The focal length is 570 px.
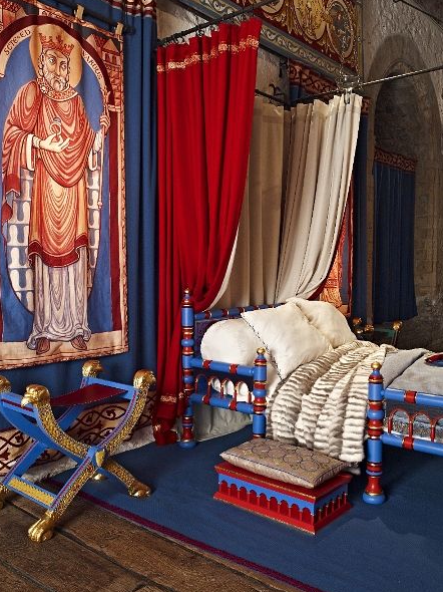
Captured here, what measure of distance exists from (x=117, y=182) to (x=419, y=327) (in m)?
5.44

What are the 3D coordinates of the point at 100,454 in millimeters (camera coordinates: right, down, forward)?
(-586, 766, 2791)

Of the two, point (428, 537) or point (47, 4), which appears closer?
point (428, 537)

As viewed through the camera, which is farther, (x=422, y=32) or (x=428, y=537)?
(x=422, y=32)

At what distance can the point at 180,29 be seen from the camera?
3972mm

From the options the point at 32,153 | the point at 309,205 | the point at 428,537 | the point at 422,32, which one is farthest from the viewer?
the point at 422,32

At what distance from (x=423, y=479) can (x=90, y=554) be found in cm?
191

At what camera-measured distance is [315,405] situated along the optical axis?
314 centimetres

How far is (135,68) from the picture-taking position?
11.7ft

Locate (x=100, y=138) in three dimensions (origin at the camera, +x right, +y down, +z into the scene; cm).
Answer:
(-72, -93, 341)

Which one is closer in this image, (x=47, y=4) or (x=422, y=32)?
(x=47, y=4)

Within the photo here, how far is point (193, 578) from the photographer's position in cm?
223

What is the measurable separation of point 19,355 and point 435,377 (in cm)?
227

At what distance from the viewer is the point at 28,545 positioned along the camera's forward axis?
2.49 meters

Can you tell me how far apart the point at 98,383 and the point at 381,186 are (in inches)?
192

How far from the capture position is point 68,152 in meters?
3.25

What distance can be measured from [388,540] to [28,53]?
2996 mm

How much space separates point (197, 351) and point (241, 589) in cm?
180

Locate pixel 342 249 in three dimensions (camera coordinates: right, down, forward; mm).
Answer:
(1169, -451, 5560)

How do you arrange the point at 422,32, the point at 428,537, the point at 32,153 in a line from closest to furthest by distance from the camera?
the point at 428,537, the point at 32,153, the point at 422,32

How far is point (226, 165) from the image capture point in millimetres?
3381

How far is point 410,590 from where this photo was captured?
7.15 ft

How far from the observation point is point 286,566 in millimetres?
2334
